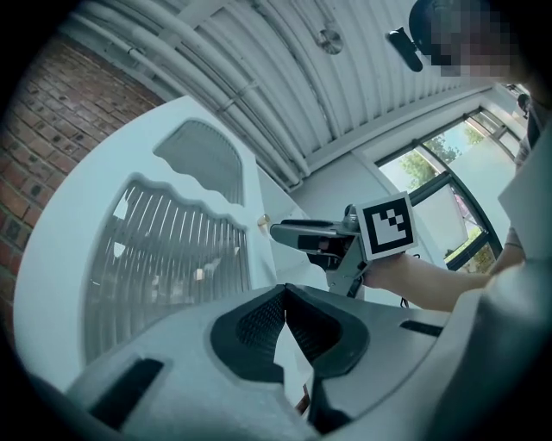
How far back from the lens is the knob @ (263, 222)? ~25.8 cm
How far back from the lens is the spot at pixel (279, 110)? ~107.9 cm
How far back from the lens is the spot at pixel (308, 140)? ~140.2 cm
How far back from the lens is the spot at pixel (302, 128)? ~127.2 cm
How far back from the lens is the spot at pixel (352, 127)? ~129.6 cm
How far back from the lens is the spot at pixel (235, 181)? ~27.0 cm
